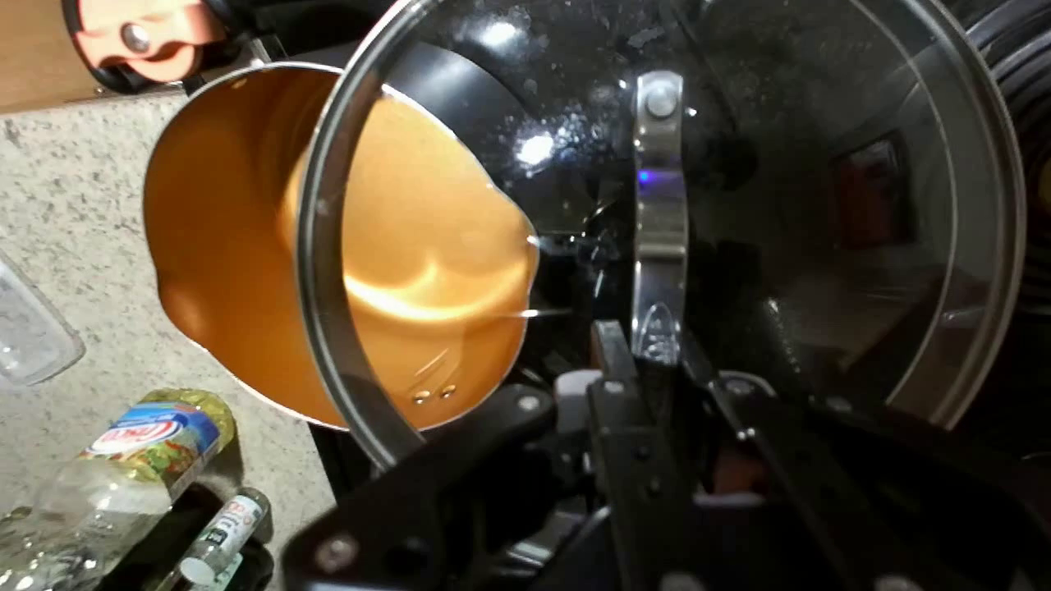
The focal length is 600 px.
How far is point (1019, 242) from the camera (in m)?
0.184
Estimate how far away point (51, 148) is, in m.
0.549
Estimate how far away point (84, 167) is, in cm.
55.2
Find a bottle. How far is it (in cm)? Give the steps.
Location: (96, 510)
Endpoints: (76, 457), (145, 533)
Size in pixels = √((145 − 76)² + (533 − 457)²) = 103 px
Physical size ≈ 10.6 cm
Depth = focal length × physical size ÷ size in pixels = 600 × 10.6 ÷ 103 = 61.7 cm
